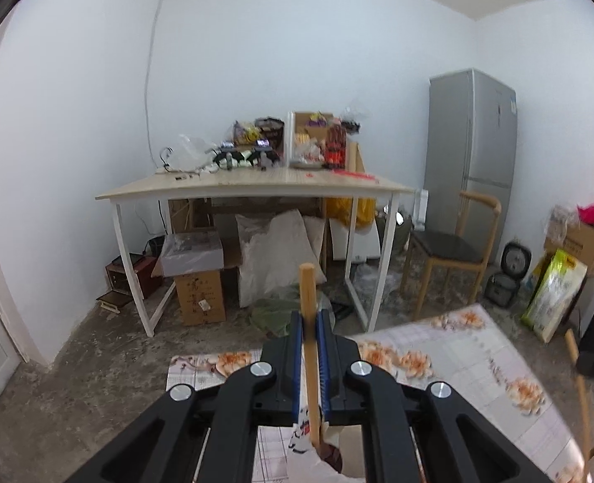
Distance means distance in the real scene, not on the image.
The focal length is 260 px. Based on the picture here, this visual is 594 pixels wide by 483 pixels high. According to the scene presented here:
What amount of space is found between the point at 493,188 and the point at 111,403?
2732mm

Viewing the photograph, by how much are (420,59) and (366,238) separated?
1.80 meters

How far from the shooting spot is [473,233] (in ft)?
5.71

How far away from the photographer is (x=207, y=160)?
3.943ft

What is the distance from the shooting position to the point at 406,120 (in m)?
1.96

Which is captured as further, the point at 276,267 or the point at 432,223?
the point at 432,223

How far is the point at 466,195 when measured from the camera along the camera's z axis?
1.24 m

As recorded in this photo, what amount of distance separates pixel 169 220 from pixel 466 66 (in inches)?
117.87

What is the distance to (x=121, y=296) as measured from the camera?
131.7 cm

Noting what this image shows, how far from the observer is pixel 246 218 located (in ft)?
4.82

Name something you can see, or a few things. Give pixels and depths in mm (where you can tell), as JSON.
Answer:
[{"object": "wooden chair", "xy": [450, 248], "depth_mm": 1141}, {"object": "wooden chopstick", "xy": [307, 285]}, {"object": "grey fridge", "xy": [471, 135], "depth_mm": 1435}, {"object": "white holder", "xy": [326, 478], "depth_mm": 123}, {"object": "floral tablecloth", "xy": [471, 360], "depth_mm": 398}, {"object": "cluttered wooden desk", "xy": [254, 185], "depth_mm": 823}]

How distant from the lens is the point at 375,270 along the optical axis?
167.6 cm

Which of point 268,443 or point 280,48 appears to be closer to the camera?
point 268,443

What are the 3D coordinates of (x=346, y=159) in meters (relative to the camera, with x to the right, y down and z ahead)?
(0.255, -0.429, 1.274)

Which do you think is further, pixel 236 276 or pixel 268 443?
pixel 236 276

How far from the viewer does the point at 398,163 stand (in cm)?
209.4

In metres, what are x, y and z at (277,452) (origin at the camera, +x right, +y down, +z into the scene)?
(-0.029, 0.287, 0.263)

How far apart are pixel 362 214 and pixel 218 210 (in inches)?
41.27
